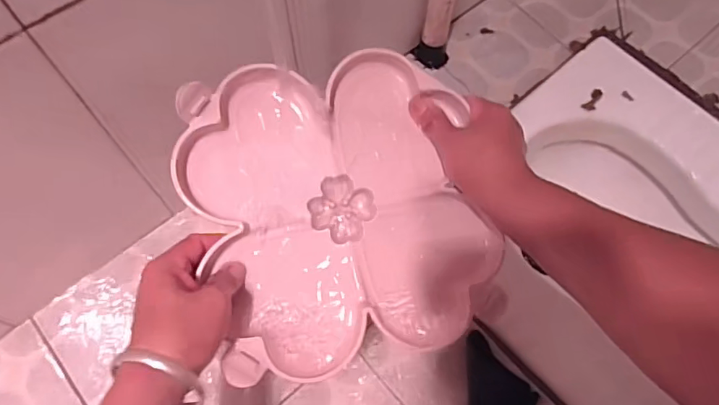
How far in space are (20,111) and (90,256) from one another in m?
0.24

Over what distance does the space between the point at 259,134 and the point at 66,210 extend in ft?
0.74

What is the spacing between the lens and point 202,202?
16.27 inches

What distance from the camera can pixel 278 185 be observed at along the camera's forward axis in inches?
16.91

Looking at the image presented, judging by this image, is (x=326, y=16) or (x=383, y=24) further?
(x=383, y=24)

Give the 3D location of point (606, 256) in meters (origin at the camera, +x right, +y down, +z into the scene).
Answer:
(0.146, 0.032, 0.310)

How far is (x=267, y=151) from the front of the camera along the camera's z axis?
0.43m

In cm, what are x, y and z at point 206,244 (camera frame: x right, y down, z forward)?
(-11.7, 3.2, 39.8)

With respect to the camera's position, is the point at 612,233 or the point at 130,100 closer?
the point at 612,233

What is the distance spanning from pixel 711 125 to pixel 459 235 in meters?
0.42

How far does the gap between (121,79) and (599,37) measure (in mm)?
612

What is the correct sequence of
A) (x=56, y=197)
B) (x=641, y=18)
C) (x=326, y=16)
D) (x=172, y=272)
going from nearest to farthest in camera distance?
(x=172, y=272), (x=56, y=197), (x=326, y=16), (x=641, y=18)

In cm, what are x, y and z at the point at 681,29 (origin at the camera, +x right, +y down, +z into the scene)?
(43.6, -23.5, 71.3)

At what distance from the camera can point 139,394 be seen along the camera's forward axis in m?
0.30

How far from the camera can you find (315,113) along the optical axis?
1.416ft

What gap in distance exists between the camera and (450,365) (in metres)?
0.55

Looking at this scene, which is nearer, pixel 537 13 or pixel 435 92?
pixel 435 92

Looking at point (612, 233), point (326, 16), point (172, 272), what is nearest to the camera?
point (612, 233)

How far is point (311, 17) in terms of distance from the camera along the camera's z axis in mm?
527

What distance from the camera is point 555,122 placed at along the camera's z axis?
27.03 inches

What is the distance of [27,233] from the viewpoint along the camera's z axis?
19.66 inches

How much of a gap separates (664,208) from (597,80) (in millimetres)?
184
